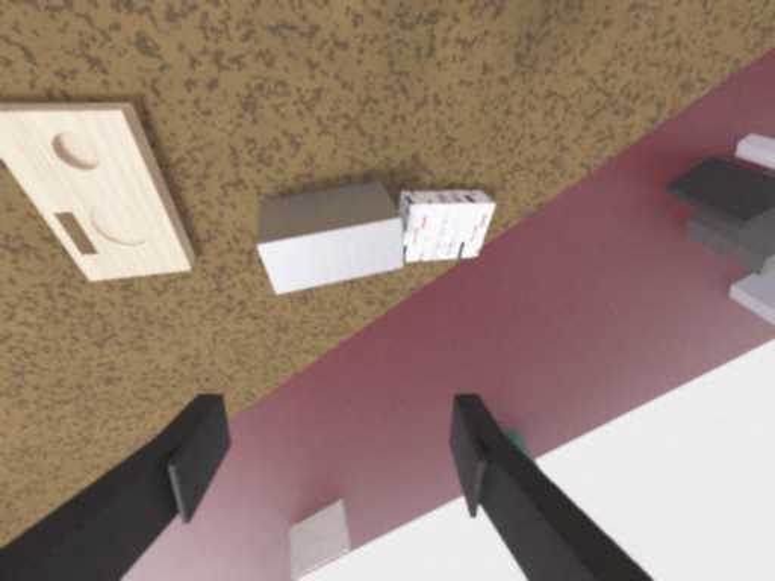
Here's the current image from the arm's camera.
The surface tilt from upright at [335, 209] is 0 deg.
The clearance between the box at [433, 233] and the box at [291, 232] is 0.017 metres.
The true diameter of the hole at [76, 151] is 0.028 metres.
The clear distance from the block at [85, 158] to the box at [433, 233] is 0.223 metres.
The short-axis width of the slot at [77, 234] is 0.013 metres.
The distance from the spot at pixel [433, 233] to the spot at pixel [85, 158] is 0.314 metres.
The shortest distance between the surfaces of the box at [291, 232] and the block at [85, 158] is 0.077 metres.
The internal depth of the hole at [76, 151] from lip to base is 0.009 metres.
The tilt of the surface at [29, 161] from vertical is 90 deg.
